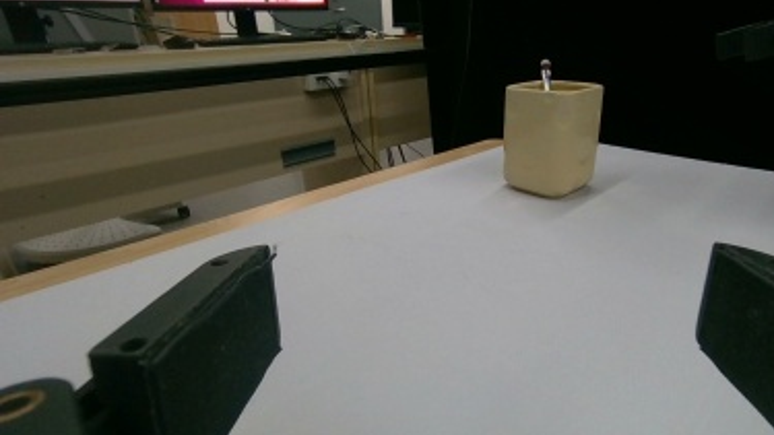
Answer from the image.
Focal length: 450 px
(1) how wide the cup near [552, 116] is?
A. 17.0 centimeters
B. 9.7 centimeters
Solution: B
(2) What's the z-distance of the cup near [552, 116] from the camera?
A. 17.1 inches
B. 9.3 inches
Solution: A
